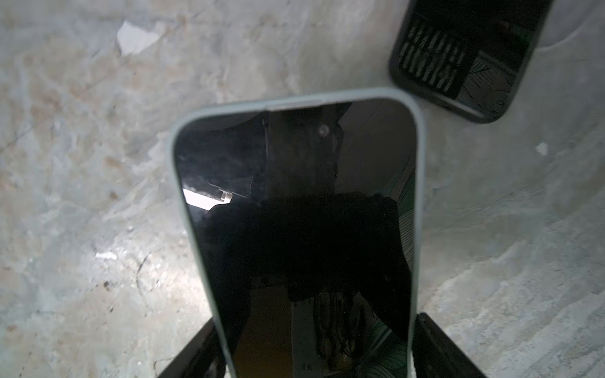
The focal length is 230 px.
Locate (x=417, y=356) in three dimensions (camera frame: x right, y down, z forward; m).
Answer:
(0.044, 0.059, 0.085)

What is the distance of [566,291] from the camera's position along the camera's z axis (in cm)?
15.1

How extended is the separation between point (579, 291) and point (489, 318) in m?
0.07

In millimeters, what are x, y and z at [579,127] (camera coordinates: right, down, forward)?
(178, -37, 138)

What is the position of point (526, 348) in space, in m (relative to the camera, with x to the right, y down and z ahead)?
(0.161, 0.107, 0.154)

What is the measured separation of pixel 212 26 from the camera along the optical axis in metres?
0.13

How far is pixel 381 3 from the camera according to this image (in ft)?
0.43

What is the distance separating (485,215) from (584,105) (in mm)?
90

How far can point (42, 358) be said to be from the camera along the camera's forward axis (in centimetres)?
14.7

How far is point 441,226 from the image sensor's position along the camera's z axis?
144mm

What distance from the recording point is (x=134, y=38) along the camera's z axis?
0.430ft

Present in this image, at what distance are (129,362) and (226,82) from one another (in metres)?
0.17

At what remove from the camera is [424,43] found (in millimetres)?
126

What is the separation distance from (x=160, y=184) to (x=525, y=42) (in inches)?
8.53

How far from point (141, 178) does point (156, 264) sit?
4.7 cm

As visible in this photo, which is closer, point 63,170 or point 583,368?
point 63,170

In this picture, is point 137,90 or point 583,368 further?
point 583,368

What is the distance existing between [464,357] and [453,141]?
4.41 inches

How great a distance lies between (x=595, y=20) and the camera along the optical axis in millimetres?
131

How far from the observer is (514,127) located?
138 mm
